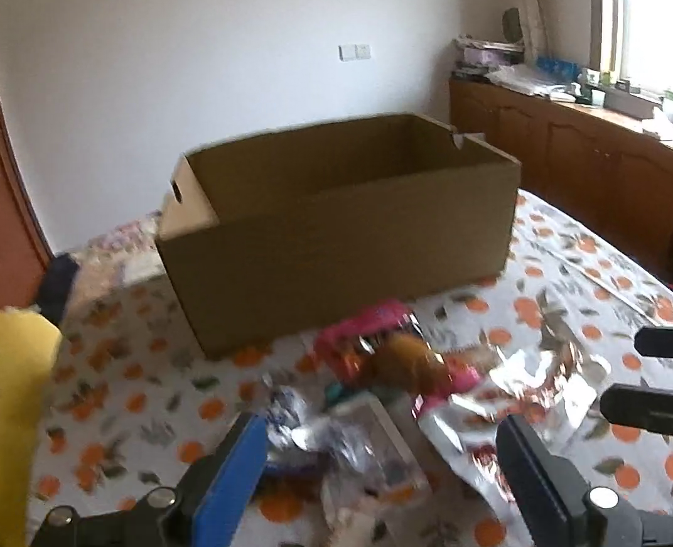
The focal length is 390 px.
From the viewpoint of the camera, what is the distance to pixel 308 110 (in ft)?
6.511

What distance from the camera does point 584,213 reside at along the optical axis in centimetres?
141.8

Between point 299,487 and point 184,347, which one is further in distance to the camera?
point 184,347

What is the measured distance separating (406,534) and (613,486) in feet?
0.468

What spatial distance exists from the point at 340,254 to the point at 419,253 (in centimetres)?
7.1

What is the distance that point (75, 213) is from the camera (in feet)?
5.916

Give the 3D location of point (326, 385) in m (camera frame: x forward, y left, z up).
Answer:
(0.280, 0.008, -0.084)

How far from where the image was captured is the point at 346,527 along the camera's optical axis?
0.179 m

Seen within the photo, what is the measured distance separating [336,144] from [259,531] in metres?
0.436

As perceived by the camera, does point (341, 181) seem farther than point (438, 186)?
Yes

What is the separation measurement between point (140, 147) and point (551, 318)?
2054 millimetres

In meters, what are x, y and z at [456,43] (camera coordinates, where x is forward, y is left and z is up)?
(1.965, -0.668, 1.430)

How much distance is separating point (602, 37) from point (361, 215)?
6.554ft

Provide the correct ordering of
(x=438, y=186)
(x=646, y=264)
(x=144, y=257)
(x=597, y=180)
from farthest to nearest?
(x=597, y=180), (x=646, y=264), (x=144, y=257), (x=438, y=186)

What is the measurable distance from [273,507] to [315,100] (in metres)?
2.074

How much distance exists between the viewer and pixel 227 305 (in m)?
0.296

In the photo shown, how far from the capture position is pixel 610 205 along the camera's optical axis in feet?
4.146

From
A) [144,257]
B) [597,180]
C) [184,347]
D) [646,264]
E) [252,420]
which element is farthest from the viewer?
[597,180]

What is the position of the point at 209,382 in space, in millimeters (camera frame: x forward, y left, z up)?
(300, 108, -87)

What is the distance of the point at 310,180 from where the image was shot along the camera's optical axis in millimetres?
500

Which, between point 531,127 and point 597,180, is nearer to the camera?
point 597,180

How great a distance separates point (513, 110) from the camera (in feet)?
5.492

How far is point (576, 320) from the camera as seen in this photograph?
0.307 meters
